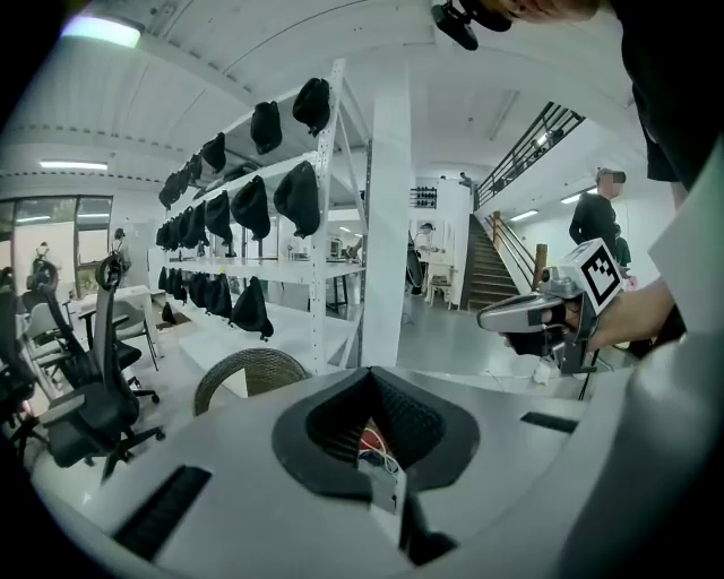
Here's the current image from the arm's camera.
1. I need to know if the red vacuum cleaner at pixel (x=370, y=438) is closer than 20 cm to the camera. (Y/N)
N
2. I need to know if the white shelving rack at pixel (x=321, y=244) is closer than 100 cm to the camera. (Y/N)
Y
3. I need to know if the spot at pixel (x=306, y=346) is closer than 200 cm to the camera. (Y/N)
Y
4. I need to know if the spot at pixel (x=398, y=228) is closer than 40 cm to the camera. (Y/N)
N
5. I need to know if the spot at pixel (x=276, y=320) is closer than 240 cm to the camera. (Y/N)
Y
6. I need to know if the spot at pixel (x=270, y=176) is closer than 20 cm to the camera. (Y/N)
N
